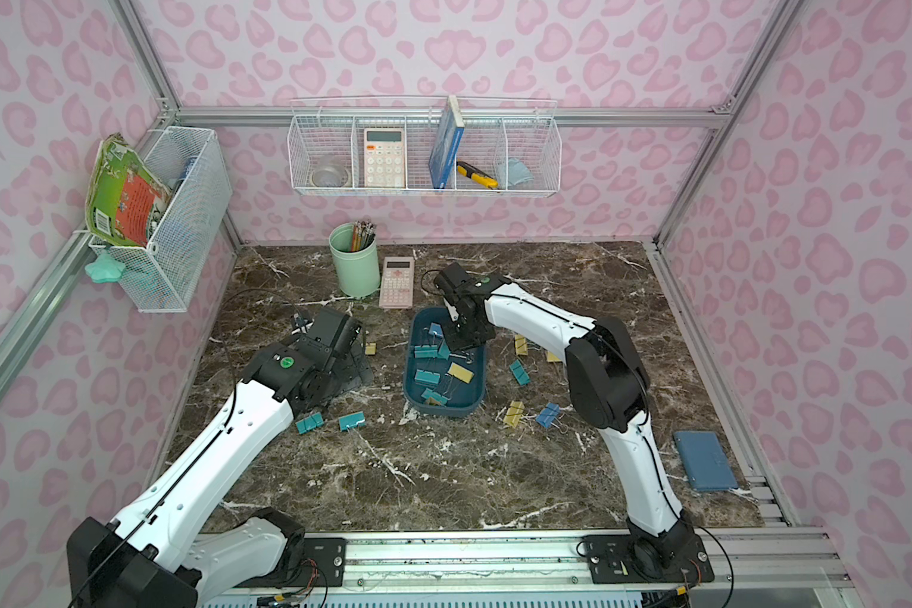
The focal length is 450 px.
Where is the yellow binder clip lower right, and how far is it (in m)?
(516, 408), 0.914 m
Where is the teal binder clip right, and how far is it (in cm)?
(522, 376), 95.9 cm
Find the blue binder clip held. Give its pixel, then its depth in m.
(545, 417), 0.897 m
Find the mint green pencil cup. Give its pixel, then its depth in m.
(356, 273), 1.097 m
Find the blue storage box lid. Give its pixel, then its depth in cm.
(705, 460), 82.9 cm
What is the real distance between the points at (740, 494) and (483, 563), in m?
0.49
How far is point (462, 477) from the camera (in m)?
0.84
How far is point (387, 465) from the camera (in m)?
0.86
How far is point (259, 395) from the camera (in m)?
0.49
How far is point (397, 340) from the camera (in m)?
1.04
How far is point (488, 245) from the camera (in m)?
1.22
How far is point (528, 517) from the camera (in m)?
0.80
